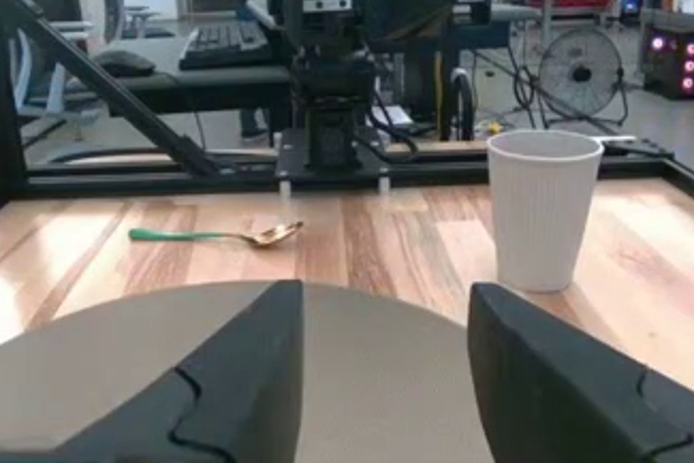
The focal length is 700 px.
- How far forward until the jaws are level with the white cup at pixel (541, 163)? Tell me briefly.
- Looks like 35.6 cm.
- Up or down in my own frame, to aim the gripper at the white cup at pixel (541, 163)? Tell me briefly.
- You'd move down.
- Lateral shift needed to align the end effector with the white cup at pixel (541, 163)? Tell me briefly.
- I'd say 13.7 cm to the right.
